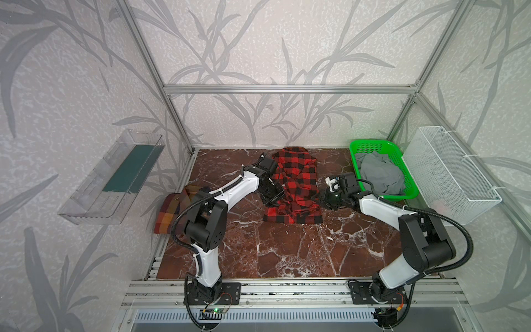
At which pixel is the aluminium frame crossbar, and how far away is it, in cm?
(169, 90), 96.0 cm
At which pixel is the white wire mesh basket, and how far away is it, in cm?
(461, 195), 62.3 cm
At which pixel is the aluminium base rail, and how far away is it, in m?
(246, 294), 0.771 m
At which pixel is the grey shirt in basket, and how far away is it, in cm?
(379, 173), 106.4 cm
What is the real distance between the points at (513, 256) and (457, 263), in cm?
32.3
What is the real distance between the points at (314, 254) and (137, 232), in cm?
73.2
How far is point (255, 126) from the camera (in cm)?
117.1
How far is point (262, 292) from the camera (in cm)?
77.3
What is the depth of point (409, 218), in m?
0.483
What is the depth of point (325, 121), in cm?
115.6
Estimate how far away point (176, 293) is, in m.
0.770
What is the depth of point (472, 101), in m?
0.724
